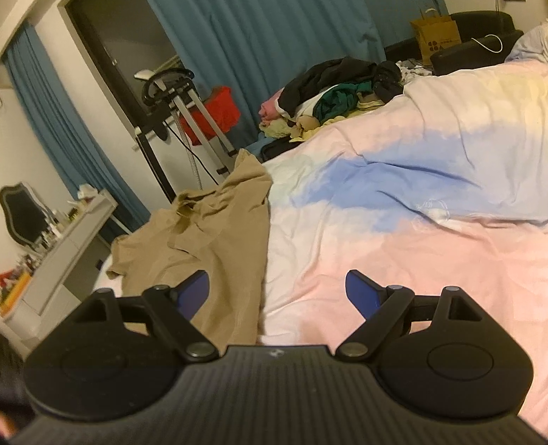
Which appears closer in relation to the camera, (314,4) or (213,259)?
(213,259)

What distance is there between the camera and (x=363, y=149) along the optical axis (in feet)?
1.53

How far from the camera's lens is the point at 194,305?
0.10 m

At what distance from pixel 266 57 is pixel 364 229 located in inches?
53.92

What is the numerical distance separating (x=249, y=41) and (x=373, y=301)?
1.57m

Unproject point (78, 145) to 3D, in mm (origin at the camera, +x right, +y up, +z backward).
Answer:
(-1434, 539, -1442)

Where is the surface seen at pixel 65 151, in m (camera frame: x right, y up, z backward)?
(-1.569, 0.506, -1.433)

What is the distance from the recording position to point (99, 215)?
1457 millimetres

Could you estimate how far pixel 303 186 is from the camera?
47.5 centimetres

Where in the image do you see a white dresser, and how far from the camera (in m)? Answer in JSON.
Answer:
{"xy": [73, 240], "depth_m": 1.189}

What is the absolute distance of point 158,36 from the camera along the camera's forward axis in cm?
130.2

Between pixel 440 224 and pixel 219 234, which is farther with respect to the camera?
pixel 219 234

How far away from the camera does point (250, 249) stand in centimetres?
40.5

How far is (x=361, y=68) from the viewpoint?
97.9cm

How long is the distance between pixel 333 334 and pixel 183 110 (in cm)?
103.3

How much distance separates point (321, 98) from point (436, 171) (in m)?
0.84

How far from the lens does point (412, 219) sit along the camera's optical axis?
0.987 ft

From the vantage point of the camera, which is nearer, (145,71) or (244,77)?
(145,71)

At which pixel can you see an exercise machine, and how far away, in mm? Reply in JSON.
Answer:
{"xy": [175, 99], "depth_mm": 945}
